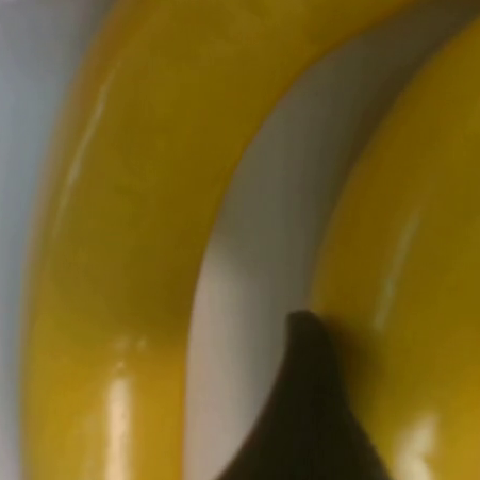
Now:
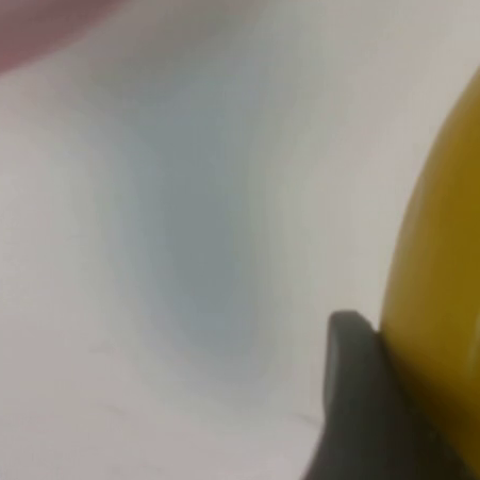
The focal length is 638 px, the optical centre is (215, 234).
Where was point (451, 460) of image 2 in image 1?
on the gripper
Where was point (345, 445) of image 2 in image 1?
on the gripper
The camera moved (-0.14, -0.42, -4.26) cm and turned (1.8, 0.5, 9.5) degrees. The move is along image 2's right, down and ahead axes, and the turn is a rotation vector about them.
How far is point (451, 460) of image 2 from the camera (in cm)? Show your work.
Same point in image 1: it moves with the camera, so can't triangulate
Estimated depth ~ 6.6 cm
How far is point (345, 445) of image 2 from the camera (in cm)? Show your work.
Same point in image 1: it moves with the camera, so can't triangulate
Estimated depth ~ 6.9 cm
